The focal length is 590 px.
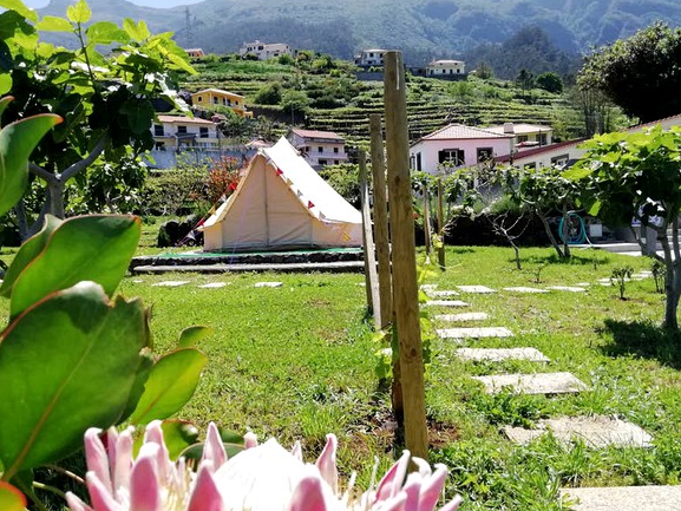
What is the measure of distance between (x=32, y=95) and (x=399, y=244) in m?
1.57

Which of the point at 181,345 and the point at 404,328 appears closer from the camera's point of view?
the point at 181,345

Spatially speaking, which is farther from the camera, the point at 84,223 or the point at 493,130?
the point at 493,130

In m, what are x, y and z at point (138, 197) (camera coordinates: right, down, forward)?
(-6.52, -1.87, 18.95)

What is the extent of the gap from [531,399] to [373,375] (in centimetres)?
103

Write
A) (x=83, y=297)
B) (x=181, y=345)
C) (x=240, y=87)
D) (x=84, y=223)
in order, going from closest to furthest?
(x=83, y=297)
(x=84, y=223)
(x=181, y=345)
(x=240, y=87)

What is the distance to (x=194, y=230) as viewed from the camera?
1530 centimetres

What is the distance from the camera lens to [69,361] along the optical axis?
29 centimetres

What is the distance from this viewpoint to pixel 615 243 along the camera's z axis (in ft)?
50.0

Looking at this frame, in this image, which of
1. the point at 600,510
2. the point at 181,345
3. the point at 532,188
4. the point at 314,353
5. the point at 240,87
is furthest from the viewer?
the point at 240,87

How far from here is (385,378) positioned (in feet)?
11.9

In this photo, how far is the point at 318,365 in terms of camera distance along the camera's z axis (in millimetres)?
4214

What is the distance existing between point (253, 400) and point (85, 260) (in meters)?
3.25

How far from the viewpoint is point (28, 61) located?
2155mm

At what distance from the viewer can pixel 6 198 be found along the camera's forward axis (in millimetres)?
371

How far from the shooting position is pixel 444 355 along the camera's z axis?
4500 mm

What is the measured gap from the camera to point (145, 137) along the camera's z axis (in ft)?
7.17

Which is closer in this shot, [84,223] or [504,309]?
[84,223]

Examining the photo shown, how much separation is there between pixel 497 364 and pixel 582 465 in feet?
5.41

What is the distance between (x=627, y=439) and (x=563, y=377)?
101cm

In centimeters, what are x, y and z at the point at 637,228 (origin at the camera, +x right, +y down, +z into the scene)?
(716, -66, 1447)

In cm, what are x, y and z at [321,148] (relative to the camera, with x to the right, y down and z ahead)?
(-152, -858, 4726)

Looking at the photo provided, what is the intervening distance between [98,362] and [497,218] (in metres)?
15.2
